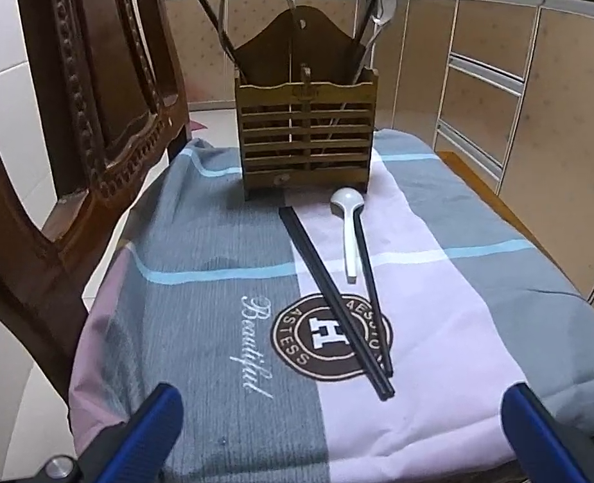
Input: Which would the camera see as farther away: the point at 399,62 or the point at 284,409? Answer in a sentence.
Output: Looking at the point at 399,62 and the point at 284,409, the one further back is the point at 399,62.
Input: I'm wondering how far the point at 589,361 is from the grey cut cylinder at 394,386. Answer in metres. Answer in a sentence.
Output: I can't spot any grey cut cylinder.
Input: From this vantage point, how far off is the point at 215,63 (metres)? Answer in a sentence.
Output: Along the camera's viewing axis, the point at 215,63 is 2.139 m out.
